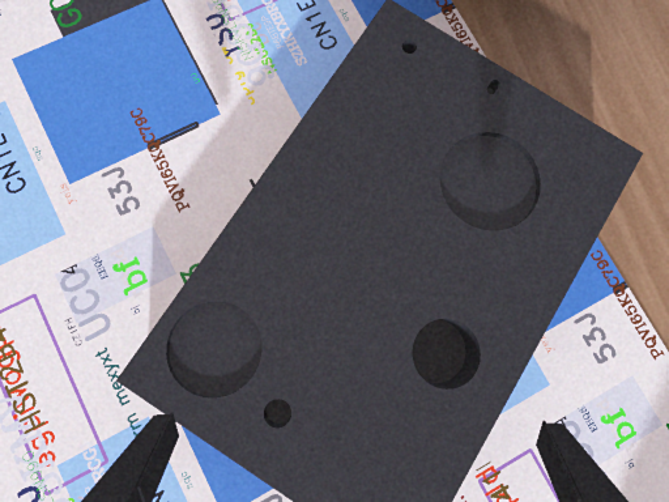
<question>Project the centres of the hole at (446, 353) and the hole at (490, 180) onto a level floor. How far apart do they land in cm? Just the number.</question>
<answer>7</answer>
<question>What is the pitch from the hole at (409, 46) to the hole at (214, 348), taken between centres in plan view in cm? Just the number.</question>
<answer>15</answer>
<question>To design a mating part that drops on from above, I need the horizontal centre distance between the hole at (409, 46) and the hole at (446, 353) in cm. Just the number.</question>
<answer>13</answer>
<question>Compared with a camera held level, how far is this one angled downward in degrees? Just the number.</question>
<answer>81</answer>
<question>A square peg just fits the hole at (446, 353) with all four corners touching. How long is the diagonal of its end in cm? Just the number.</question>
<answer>3</answer>
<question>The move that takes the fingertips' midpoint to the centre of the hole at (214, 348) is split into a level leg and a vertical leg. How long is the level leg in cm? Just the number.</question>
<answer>6</answer>
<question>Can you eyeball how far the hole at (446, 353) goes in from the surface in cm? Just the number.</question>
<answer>2</answer>
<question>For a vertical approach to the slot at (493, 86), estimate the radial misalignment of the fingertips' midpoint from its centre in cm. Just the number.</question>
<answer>15</answer>
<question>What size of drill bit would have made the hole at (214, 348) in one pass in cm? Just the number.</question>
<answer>4</answer>
